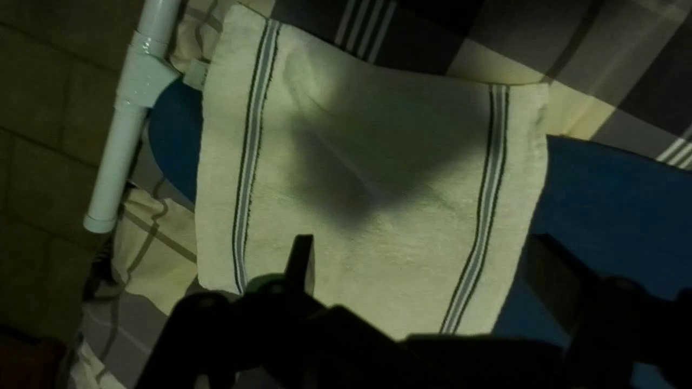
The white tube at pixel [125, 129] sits 41.8 centimeters from the camera.
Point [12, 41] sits 106.7 centimeters from the camera.
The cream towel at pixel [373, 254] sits 36.7 centimeters from the camera.
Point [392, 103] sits 33.2 centimeters from the camera.
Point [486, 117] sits 31.8 centimeters from the camera.
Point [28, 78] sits 110.5 centimeters from the camera.
